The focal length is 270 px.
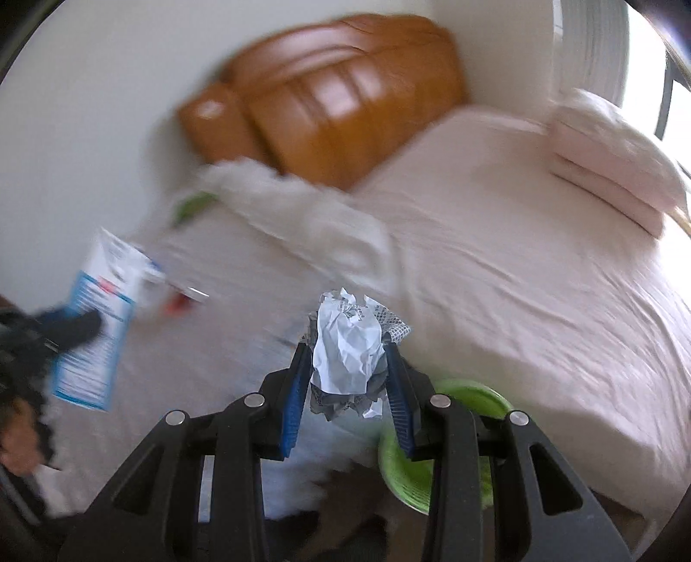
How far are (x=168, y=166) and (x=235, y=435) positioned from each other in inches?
28.66

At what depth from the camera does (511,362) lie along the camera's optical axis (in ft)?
1.513

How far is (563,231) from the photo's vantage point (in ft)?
2.002

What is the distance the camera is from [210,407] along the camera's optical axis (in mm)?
225

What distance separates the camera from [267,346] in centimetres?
25.5

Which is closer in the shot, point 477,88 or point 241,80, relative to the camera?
point 241,80

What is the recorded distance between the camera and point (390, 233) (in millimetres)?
714

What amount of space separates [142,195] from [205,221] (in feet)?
1.095

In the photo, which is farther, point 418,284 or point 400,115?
point 400,115

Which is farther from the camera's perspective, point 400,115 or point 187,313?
point 400,115

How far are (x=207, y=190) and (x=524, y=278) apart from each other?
75.8cm

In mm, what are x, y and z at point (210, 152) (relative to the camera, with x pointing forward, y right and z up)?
(512, -312, 310)

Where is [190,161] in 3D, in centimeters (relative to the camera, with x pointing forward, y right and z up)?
(57.4, -41.2, 33.1)

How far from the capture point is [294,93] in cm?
57.1

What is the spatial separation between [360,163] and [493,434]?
885 millimetres

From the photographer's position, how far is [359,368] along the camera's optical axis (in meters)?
0.113

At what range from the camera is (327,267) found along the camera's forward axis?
28.2 centimetres

